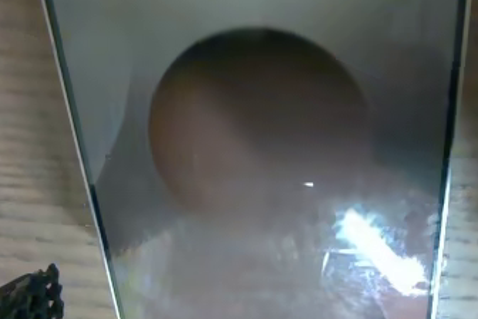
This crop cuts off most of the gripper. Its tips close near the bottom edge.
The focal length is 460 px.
forward gap from the gripper tips along the approach axis to the phone near (261, 98): 1.6 centimeters
TCP aim correction toward the phone near (261, 98): 0.6 centimeters left, 3.9 centimeters up
